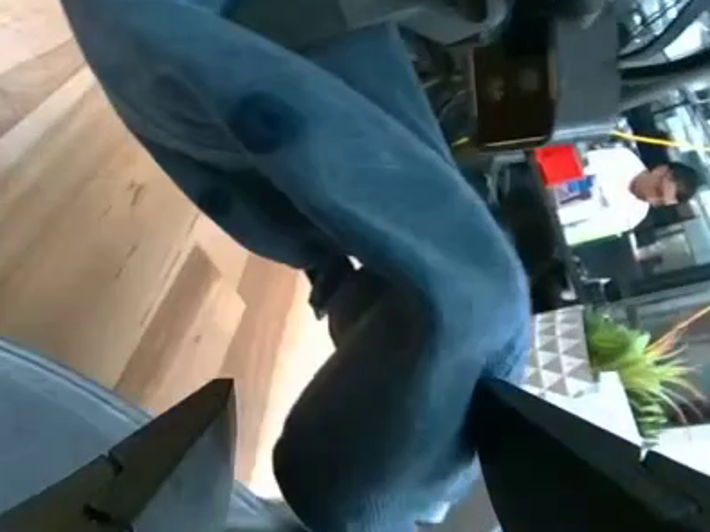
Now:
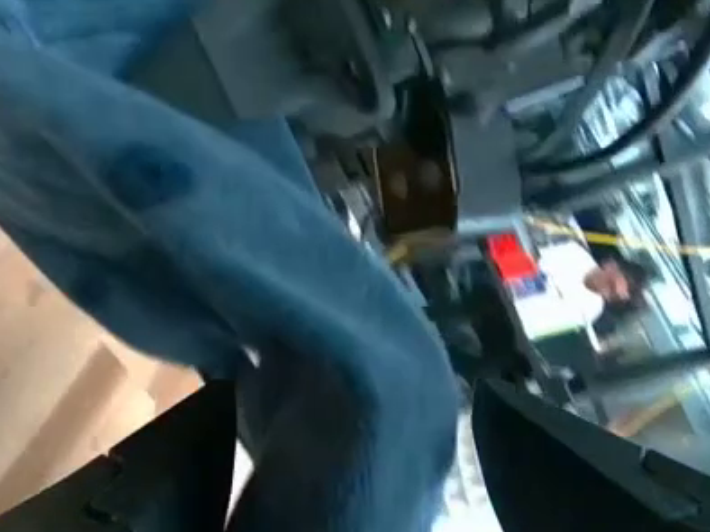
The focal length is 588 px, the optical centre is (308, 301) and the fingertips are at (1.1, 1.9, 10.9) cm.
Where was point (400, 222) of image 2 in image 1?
[494, 129]
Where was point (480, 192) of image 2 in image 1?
[579, 99]
